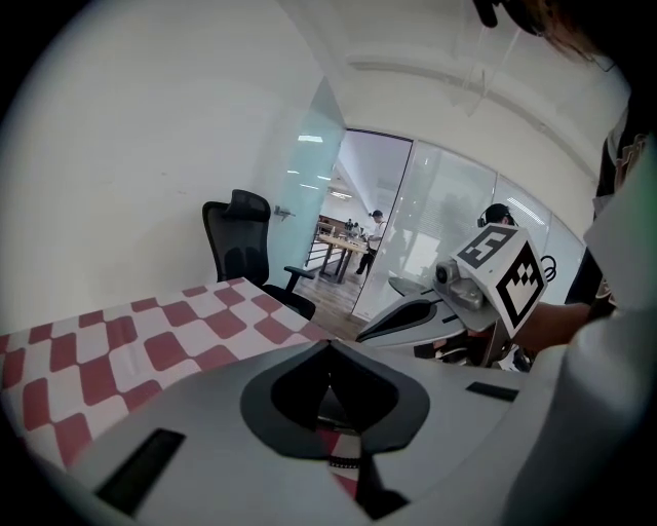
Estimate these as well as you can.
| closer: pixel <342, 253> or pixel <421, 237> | pixel <421, 237> |
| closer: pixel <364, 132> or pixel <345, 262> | pixel <364, 132> |
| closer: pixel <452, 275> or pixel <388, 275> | pixel <452, 275> |
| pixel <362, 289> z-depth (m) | 2.0 |
